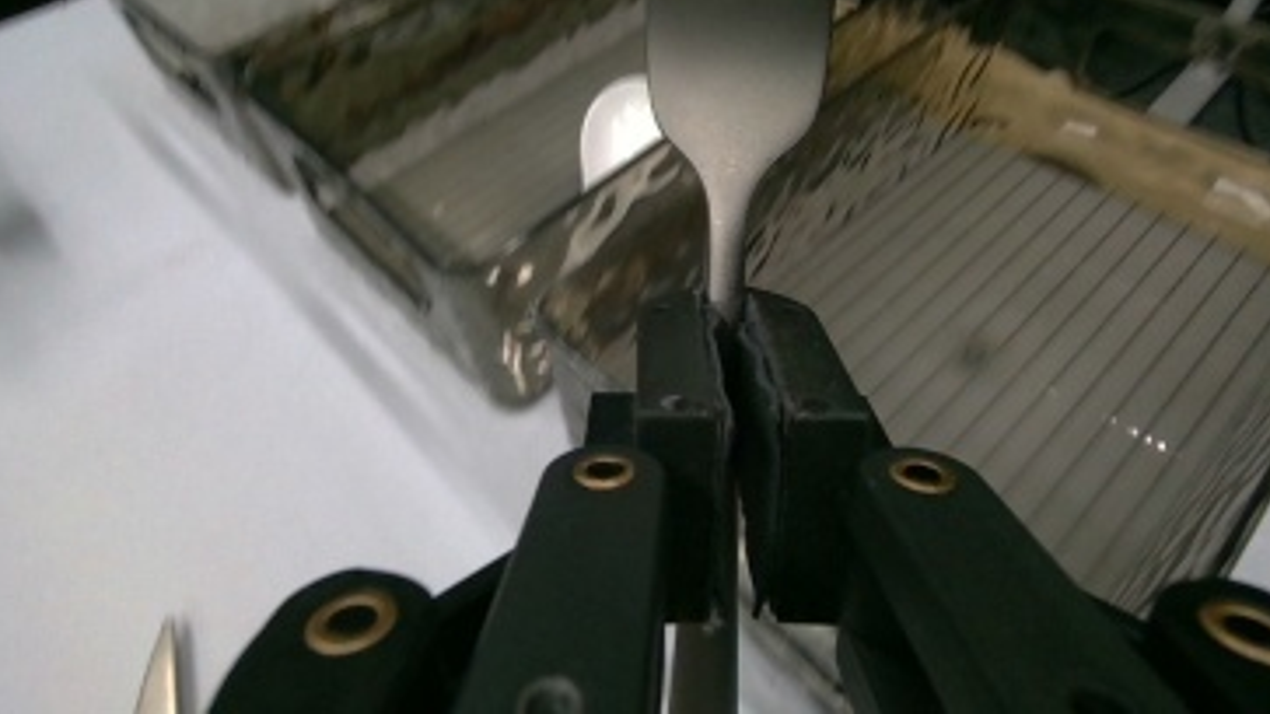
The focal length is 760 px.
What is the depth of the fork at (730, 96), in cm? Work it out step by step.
Physical size ≈ 1.8 cm
Opposite edges: (652, 96), (820, 96)
Size in pixels = 820 - 652 = 168 px
Depth = focal length · physical size / size in pixels = 760 · 1.8 / 168 = 8.1 cm
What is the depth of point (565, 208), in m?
0.227
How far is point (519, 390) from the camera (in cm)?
26.5
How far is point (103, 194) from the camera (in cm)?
37.3
